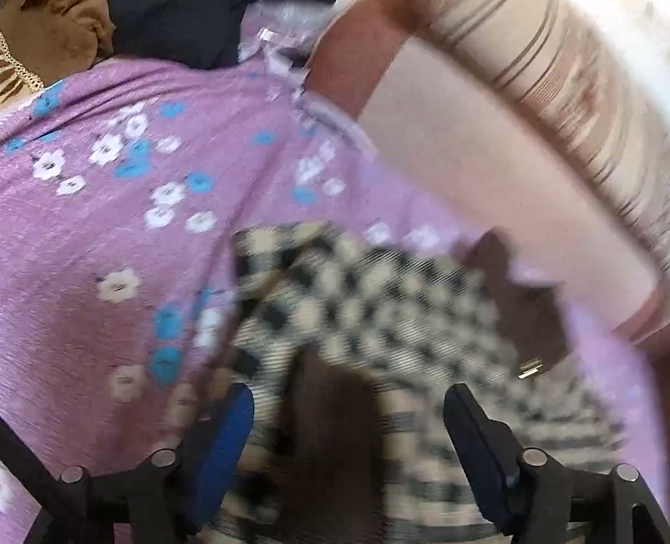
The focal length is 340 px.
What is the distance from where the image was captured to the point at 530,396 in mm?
256

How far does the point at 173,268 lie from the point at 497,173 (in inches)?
16.10

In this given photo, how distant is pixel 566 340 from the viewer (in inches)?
12.37

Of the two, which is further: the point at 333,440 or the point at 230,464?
the point at 333,440

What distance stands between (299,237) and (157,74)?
0.242 m

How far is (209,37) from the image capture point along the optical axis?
0.292 meters

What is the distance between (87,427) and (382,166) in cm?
40.1

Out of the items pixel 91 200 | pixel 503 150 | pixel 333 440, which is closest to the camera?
pixel 333 440

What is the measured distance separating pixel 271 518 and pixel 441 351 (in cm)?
16.7

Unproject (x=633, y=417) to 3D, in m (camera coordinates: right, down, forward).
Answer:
(0.508, 0.236, 0.372)

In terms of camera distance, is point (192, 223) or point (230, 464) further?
point (192, 223)

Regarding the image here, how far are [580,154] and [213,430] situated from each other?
0.506 metres

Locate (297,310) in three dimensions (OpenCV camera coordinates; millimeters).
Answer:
(-19, 19, 165)

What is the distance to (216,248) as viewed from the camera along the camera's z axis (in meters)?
0.218

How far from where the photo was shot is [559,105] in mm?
330

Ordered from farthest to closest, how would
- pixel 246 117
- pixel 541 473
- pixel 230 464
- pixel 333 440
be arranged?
pixel 246 117, pixel 333 440, pixel 230 464, pixel 541 473

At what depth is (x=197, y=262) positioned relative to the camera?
206 mm

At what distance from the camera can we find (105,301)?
162 mm

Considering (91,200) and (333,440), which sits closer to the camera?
(333,440)

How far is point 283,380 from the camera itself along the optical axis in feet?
0.494

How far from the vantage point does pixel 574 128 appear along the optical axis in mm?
340

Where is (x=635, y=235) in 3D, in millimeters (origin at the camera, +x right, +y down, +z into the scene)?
(508, -76, 409)

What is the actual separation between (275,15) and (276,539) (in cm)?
59.9
